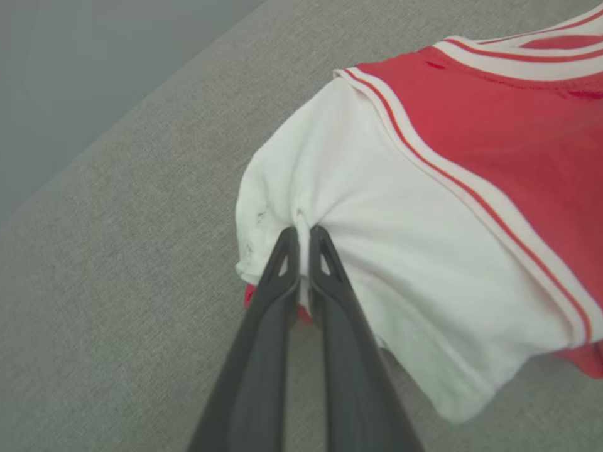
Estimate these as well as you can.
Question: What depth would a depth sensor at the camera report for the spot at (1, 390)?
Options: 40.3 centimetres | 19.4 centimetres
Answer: 19.4 centimetres

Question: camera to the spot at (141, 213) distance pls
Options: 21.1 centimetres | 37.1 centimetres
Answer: 21.1 centimetres

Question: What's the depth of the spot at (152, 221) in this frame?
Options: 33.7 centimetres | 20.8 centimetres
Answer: 20.8 centimetres

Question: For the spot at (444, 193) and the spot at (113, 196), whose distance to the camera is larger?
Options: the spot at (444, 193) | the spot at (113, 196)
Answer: the spot at (113, 196)

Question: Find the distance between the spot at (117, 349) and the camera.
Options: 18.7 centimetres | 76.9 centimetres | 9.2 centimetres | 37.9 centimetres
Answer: 18.7 centimetres

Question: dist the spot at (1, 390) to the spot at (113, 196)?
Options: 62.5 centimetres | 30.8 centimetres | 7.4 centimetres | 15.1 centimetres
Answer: 15.1 centimetres

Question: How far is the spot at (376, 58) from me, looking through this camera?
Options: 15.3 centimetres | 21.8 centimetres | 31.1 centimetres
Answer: 21.8 centimetres

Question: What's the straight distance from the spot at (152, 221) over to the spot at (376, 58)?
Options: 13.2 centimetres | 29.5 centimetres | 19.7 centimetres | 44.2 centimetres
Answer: 19.7 centimetres

